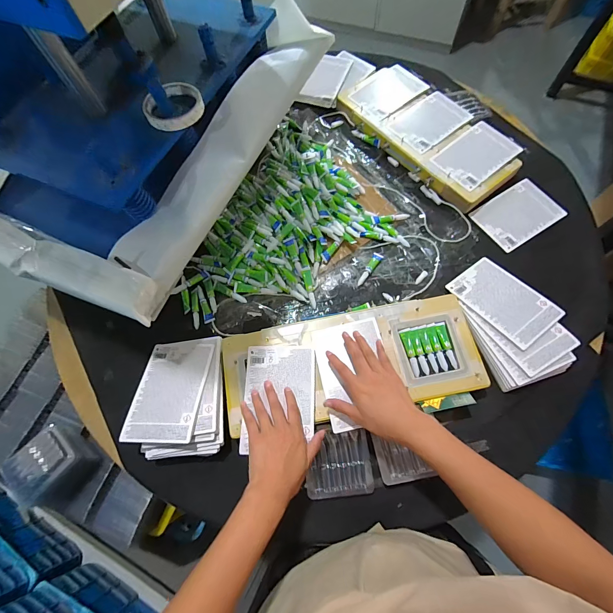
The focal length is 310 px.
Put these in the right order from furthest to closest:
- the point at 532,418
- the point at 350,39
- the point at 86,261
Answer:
the point at 350,39
the point at 532,418
the point at 86,261

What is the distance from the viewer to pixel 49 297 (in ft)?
2.13

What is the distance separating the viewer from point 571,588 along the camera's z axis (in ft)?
0.92

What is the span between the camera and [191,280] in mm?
628

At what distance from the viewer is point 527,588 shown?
0.26 m

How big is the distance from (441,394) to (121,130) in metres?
0.65

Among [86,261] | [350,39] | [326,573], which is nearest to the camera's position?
[326,573]

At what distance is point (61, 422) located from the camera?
0.67m

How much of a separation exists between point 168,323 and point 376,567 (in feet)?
1.63

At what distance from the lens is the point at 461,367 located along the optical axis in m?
0.52

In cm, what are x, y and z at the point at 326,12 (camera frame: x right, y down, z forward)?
(12.7, -189.3, 201.2)

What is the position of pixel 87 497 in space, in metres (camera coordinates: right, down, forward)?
(-0.425, 0.370, 0.613)

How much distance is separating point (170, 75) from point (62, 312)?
1.611ft

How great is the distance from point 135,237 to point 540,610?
606mm

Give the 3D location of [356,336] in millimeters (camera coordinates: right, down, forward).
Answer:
(81, 48, 510)

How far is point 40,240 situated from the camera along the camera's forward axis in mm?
478

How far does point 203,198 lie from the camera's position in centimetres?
51.9

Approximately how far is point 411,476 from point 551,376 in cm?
29.4

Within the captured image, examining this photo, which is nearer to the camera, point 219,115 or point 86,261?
point 86,261

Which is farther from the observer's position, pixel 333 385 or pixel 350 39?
pixel 350 39

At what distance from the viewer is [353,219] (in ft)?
2.16

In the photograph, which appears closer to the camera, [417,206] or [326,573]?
[326,573]

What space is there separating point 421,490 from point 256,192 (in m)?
0.64
